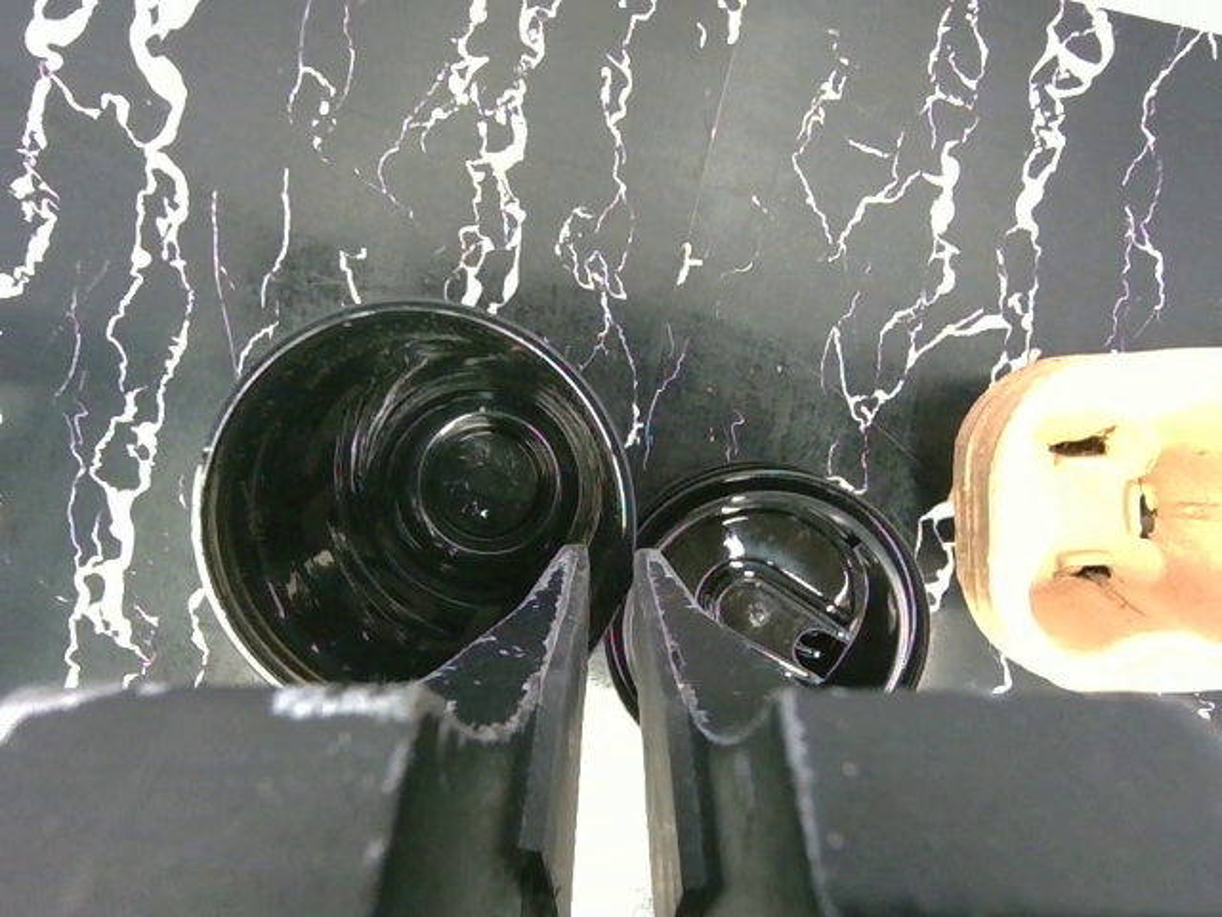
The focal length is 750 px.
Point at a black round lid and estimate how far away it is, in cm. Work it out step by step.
Position in the image: (778, 553)
Edge pixels: (687, 480), (922, 663)
Apparent span = √((922 - 687)² + (663 - 480)²) = 298 px
Physical span ≈ 8.3 cm
Depth = focal length × physical span / apparent span = 750 × 8.3 / 298 = 20.9 cm
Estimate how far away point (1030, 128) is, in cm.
28.9
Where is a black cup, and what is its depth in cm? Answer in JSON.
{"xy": [409, 457], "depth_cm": 21.6}
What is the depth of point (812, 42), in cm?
28.8
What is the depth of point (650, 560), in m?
0.140
